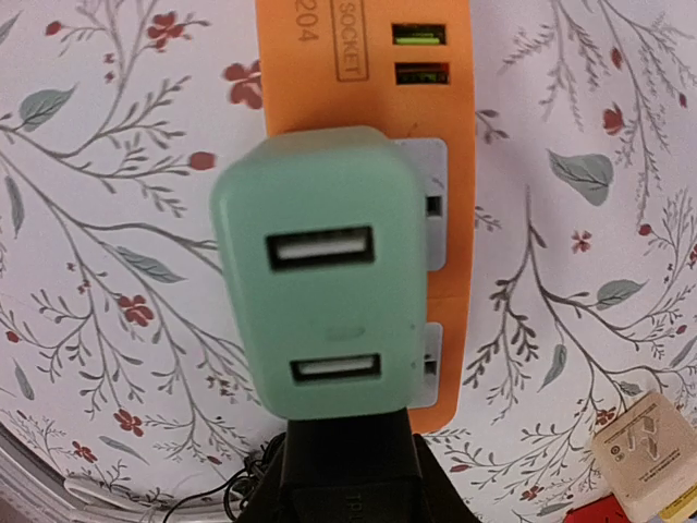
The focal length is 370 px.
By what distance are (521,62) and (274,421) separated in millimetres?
172

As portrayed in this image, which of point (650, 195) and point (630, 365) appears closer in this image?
point (650, 195)

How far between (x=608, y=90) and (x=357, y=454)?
0.469 feet

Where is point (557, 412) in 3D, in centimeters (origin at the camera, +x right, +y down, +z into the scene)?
(10.9, 8.1, 16.4)

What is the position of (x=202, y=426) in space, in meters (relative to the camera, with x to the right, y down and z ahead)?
(-0.070, 0.079, 0.155)

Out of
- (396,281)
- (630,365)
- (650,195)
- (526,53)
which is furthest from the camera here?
(630,365)

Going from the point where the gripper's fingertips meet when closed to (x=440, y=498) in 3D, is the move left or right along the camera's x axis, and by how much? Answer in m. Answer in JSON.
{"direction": "right", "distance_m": 0.017}

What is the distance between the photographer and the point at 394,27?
0.226 ft

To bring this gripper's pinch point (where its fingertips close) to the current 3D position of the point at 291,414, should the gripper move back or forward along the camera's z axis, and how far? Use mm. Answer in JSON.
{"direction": "back", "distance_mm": 26}

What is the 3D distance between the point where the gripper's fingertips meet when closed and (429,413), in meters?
0.035

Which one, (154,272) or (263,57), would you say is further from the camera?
(154,272)

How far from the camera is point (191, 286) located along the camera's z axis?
127 mm

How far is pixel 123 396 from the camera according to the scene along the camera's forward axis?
0.148 m

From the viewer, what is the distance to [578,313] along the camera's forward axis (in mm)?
140

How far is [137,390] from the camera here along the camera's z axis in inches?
5.75

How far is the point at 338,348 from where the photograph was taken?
0.201 feet

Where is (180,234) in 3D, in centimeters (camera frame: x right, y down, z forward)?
(-5.9, -0.9, 12.0)

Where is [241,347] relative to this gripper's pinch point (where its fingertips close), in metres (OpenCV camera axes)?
(-0.043, -0.019, 0.045)

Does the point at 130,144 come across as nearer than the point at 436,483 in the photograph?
No

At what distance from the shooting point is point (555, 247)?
0.419 feet

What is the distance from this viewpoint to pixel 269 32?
0.067m

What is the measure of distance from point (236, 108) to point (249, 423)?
0.131 metres

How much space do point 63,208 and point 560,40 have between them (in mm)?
191

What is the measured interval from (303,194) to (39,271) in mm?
146

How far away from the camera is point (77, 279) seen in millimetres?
124

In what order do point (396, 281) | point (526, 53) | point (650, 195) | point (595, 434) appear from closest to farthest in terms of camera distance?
point (396, 281) → point (526, 53) → point (650, 195) → point (595, 434)

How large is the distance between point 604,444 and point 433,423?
14.2cm
